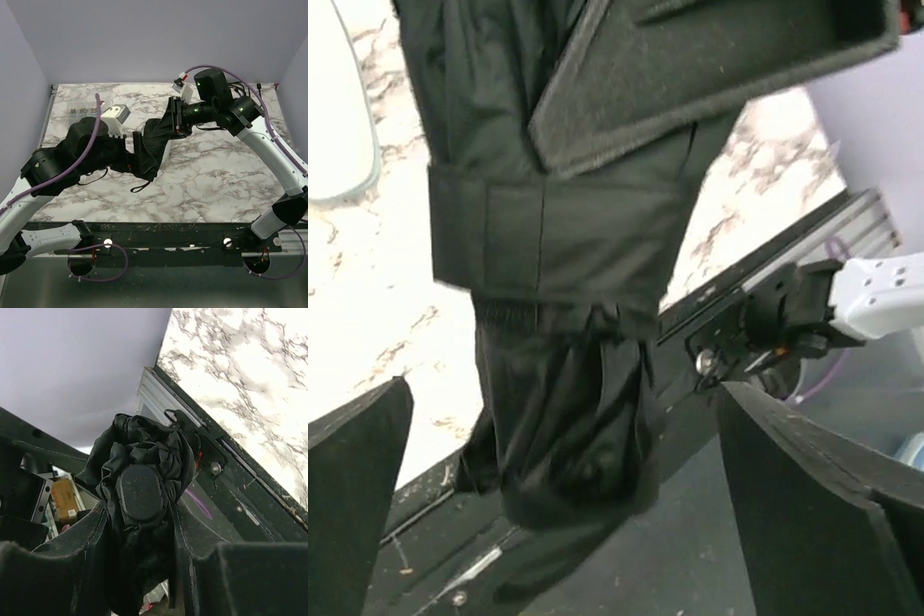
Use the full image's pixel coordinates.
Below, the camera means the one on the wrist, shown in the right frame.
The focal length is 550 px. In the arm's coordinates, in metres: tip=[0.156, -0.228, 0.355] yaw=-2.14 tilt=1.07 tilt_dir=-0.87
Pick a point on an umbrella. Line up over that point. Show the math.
Umbrella: pixel (559, 251)
Where the gripper would land: (569, 396)
Gap right in the image ≈ -0.012 m
Gap up in the image ≈ 0.035 m
Image right, in the arm's axes = (cos(yaw), sin(yaw)) = (cos(-2.14), sin(-2.14)) = (-0.539, -0.842)
Image up, in the arm's axes = (-sin(yaw), cos(yaw)) = (0.842, -0.539)
Move = gap right × image right + gap up × image up = -0.012 × (-0.539, -0.842) + 0.035 × (0.842, -0.539) = (0.036, -0.009) m
New position = tip + move = (0.156, -0.228) + (0.036, -0.009) = (0.192, -0.237) m
Length of the move = √(0.036² + (-0.009)²) = 0.037 m
Already lined up (within 0.02 m)? 0.037 ≥ 0.02, so no
